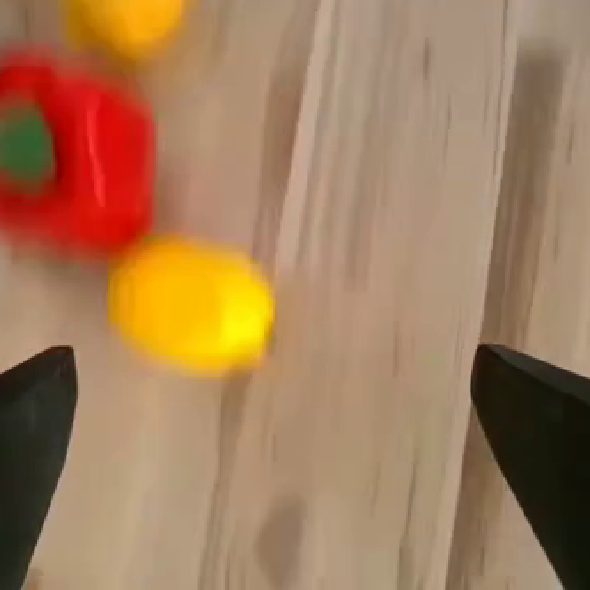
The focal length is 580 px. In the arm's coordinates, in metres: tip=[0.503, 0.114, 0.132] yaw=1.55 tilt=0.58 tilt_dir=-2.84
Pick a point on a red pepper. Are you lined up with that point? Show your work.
Red pepper: pixel (85, 215)
Spot straight below the gripper: (324, 379)
Offset right in the picture ≈ -0.078 m
Offset up in the picture ≈ 0.056 m
Picture right, in the arm's axes = (cos(yaw), sin(yaw)) = (cos(1.55), sin(1.55)) = (0.021, 1.000)
Picture up, in the arm's axes = (-sin(yaw), cos(yaw)) = (-1.000, 0.021)
Move = offset right * picture right + offset up * picture up = -0.078 * (0.021, 1.000) + 0.056 * (-1.000, 0.021) = (-0.058, -0.077) m
New position = tip + move = (0.503, 0.114) + (-0.058, -0.077) = (0.445, 0.037) m
Length of the move = sqrt((-0.058)^2 + (-0.077)^2) = 0.096 m
Lined up (within 0.02 m)? 0.096 >= 0.02, so no
